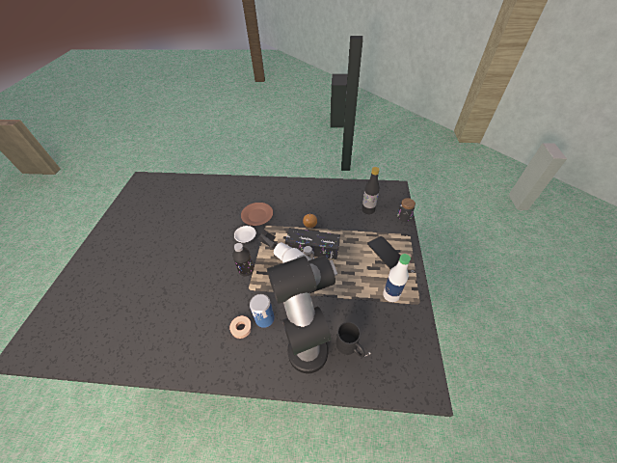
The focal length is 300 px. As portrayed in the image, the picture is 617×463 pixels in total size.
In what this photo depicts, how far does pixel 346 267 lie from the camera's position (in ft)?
3.80

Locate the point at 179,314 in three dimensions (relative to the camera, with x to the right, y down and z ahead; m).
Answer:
(-0.457, 0.296, 1.050)

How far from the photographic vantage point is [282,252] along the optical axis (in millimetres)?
990

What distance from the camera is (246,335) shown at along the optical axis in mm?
988

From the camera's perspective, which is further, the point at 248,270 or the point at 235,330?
the point at 248,270

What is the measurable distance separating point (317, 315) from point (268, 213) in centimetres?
67.1

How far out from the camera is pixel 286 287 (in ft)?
2.41

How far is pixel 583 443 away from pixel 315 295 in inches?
57.76

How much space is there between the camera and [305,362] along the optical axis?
0.90 m

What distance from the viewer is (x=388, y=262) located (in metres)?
1.16

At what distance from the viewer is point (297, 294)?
75.6 cm

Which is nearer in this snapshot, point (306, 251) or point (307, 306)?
point (307, 306)

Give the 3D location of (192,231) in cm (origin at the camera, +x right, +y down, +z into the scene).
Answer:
(-51.2, 0.2, 130.3)

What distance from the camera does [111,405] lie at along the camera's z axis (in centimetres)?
151.2

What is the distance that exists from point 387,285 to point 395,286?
0.139ft

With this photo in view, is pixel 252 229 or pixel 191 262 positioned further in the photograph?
pixel 252 229

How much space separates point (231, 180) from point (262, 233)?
521mm
